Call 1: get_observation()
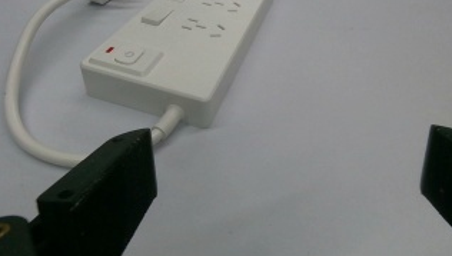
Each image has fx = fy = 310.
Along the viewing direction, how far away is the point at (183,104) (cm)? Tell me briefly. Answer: Estimated at 19.6 cm.
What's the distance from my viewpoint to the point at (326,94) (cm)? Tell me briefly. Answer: About 24.1 cm from the camera.
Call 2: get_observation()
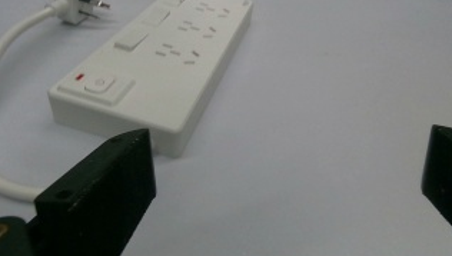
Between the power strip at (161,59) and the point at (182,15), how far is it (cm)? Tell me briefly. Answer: Looks like 7.5 cm.
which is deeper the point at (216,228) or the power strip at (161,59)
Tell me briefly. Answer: I'd go with the power strip at (161,59).
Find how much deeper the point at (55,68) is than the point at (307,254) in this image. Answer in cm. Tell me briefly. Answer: The gap is 8.1 cm.
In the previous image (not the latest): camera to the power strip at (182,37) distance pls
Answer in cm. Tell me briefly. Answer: Roughly 23.1 cm.
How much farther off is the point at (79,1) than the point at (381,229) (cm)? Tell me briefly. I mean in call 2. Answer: by 9.7 cm
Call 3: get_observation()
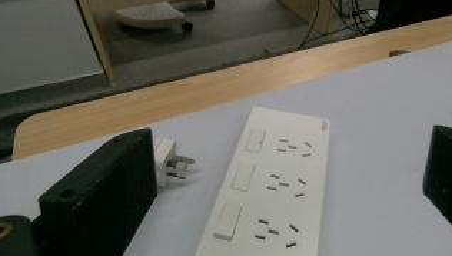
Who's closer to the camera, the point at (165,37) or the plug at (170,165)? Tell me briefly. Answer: The nearer one is the plug at (170,165).
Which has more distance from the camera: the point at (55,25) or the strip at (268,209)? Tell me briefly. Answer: The point at (55,25) is further.
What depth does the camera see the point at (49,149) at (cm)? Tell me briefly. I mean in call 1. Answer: Around 17.9 cm.
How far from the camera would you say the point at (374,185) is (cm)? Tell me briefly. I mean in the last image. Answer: The depth is 28.4 cm.
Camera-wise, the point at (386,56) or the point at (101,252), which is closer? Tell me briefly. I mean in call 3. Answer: That would be the point at (101,252).
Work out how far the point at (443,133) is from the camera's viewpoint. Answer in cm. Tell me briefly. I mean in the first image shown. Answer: The point at (443,133) sits about 8.2 cm away.
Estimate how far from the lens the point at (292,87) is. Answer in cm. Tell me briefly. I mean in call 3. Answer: The depth is 39.4 cm.
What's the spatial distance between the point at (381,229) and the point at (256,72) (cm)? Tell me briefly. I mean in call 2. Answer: Straight line: 16.8 cm.
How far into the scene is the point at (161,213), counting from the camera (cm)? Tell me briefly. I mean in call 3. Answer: Maybe 27.6 cm.
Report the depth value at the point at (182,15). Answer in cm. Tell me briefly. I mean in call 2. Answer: I'd say 29.0 cm.
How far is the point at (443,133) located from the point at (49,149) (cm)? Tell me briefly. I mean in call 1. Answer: Estimated: 18.6 cm.
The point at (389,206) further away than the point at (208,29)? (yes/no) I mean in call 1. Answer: no
